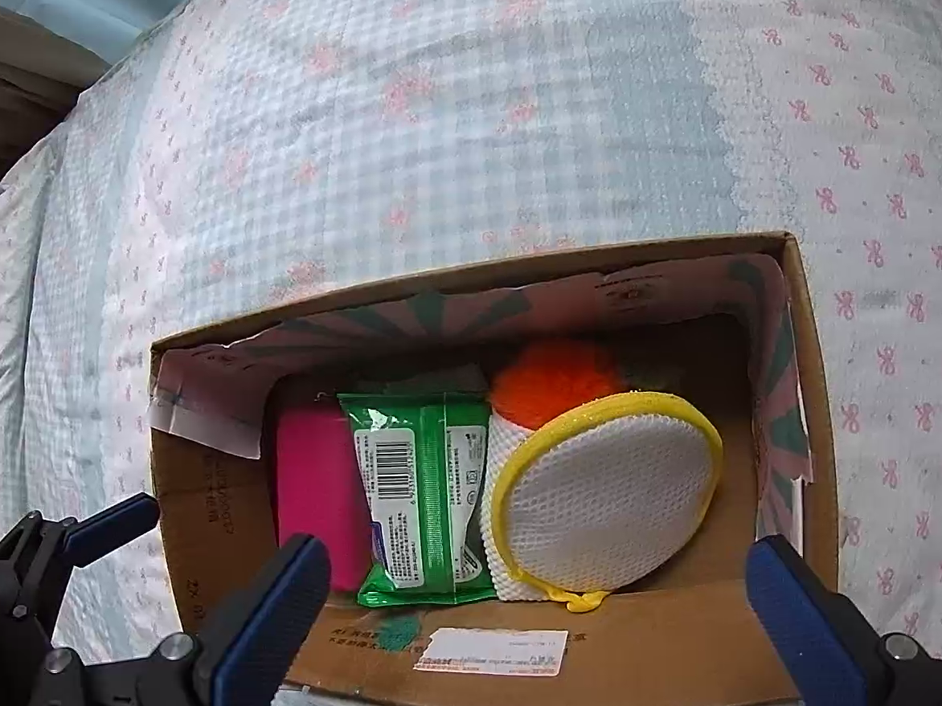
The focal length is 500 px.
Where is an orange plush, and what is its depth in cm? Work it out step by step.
Position in the image: (556, 375)
Opposite edges: (491, 406), (606, 353)
Size in pixels = sqrt((606 - 491)^2 + (406 - 353)^2) = 127 px
Physical size ≈ 5.5 cm
Depth = focal length * physical size / size in pixels = 500 * 5.5 / 127 = 21.7 cm
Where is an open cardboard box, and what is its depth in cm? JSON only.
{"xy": [227, 519], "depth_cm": 25.6}
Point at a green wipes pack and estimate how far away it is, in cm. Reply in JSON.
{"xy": [423, 495], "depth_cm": 22.9}
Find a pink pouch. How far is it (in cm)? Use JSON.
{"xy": [313, 495], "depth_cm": 24.5}
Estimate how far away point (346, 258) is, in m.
0.299
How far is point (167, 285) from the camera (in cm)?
35.1
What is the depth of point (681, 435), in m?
0.189
